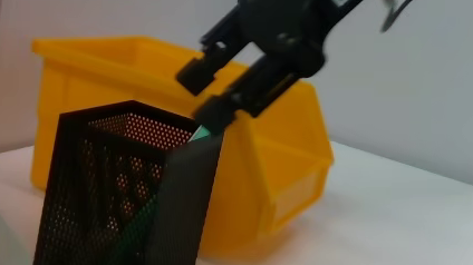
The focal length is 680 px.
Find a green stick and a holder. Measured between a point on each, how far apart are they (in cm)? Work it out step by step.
Green stick: at (203, 133), depth: about 41.6 cm
Holder: at (115, 227), depth: about 38.2 cm
Difference across the image: about 6.5 cm
Depth difference = 41.6 - 38.2 = 3.4 cm
Straight-line distance = sqrt(difference across the image^2 + depth difference^2) = sqrt(6.5^2 + 3.4^2) = 7.3 cm
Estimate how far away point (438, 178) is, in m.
0.841
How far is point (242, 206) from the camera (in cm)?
48.2
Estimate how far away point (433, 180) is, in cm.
82.3
